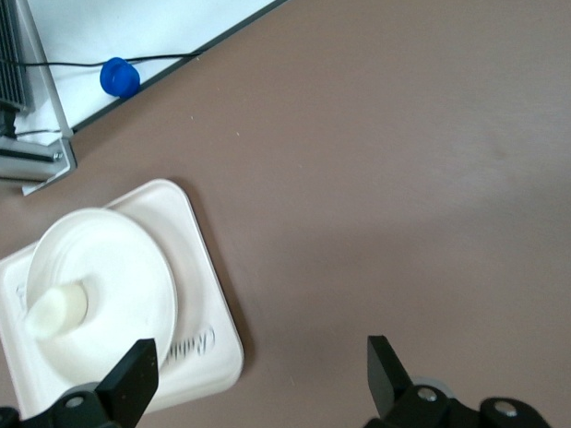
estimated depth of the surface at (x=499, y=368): 288 mm
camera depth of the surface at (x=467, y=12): 295 mm
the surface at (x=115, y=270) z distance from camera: 396 mm
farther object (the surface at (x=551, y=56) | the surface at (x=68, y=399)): the surface at (x=551, y=56)
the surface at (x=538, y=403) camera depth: 279 mm
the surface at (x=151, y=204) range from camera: 383 mm
